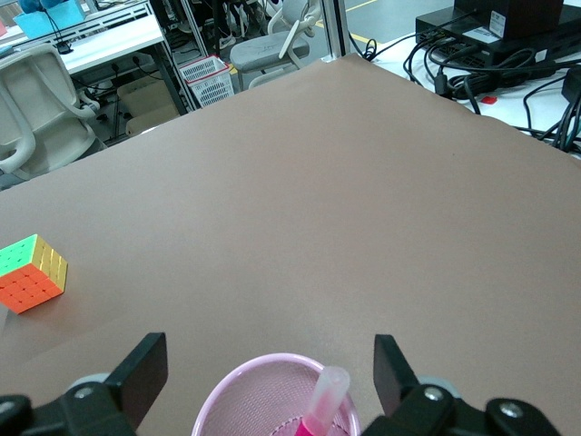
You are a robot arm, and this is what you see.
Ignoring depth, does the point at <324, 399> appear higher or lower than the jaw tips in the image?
lower
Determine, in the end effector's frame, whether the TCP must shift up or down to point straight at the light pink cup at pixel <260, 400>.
down
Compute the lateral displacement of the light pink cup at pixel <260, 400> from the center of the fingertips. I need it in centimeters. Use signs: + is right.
-1.1
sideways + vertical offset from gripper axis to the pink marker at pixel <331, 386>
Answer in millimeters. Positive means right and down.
30, 22
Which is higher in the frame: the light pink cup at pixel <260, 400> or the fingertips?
the fingertips
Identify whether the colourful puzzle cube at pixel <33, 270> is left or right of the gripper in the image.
left
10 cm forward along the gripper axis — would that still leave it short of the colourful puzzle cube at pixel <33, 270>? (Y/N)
Y
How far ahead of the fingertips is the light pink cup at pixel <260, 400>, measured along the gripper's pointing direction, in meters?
0.059
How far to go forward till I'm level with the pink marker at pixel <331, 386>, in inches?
0.5
